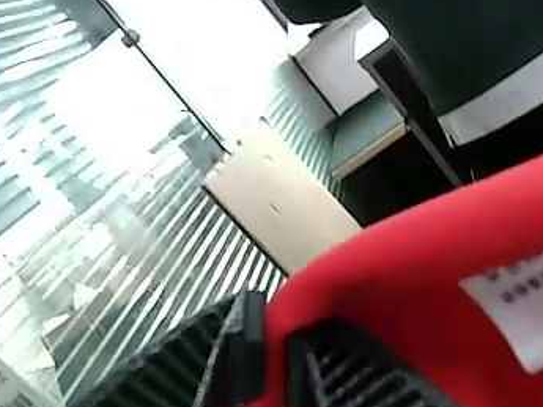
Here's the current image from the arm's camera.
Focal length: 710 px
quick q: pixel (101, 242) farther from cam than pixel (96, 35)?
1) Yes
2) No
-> 2) No
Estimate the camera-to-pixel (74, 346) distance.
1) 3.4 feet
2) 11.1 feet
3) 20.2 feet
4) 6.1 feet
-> 1) 3.4 feet
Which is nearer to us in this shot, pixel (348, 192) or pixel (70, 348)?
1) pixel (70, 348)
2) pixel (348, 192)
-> 1) pixel (70, 348)
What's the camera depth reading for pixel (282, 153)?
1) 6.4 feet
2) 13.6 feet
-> 1) 6.4 feet
